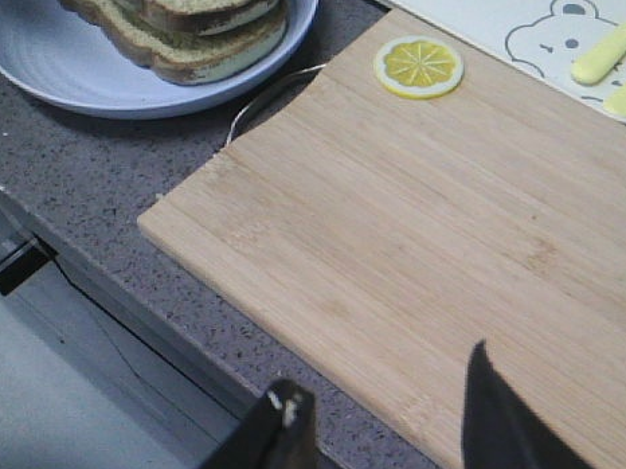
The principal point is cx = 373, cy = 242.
What is the position of the lemon relative to the gripper's fingertip point, as x, y, z in m with camera axes x right, y down, z forward?
Answer: (0.024, -0.146, 0.315)
